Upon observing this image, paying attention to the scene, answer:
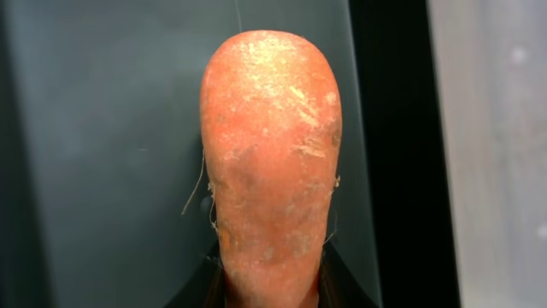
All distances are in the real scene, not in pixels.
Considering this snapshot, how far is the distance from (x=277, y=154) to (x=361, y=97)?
0.103 metres

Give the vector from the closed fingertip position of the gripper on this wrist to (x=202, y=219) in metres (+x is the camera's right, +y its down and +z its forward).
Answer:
(-0.032, -0.003, 0.035)

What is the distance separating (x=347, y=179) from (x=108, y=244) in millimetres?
118

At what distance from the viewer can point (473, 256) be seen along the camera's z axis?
0.177m

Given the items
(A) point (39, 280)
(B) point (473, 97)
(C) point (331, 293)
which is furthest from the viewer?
(B) point (473, 97)

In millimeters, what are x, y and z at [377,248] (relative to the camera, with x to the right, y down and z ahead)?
(58, 52, 154)

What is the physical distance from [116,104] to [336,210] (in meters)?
0.118

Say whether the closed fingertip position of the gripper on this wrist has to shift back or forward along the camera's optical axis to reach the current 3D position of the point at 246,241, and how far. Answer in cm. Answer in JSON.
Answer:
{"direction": "back", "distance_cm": 2.4}

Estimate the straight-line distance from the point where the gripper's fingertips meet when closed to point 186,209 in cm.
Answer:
5.2

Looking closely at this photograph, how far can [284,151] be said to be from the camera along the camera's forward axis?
0.222ft

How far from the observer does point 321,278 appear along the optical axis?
2.70 inches

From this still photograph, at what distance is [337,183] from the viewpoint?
5.79 inches

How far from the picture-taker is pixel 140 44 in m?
0.125

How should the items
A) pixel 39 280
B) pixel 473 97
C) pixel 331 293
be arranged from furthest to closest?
1. pixel 473 97
2. pixel 39 280
3. pixel 331 293

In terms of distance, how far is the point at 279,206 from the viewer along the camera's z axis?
6.9 cm

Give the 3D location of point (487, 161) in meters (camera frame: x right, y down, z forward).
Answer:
(0.142, 0.004, 0.182)

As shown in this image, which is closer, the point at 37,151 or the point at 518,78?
the point at 37,151

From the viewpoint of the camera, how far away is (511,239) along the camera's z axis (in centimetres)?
18.7

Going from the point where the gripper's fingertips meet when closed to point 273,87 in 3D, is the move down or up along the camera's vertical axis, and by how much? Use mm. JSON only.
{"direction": "up", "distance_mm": 50}

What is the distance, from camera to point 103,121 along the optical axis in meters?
0.120

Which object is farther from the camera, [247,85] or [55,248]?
[55,248]

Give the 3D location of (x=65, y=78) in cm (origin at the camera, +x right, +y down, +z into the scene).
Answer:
(-8.8, -3.3, 11.6)

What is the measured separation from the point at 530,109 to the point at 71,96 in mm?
278

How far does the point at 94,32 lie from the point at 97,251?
9.5 centimetres

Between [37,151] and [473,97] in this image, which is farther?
[473,97]

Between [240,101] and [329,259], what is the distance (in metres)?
0.049

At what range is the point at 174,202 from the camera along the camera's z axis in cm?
12.7
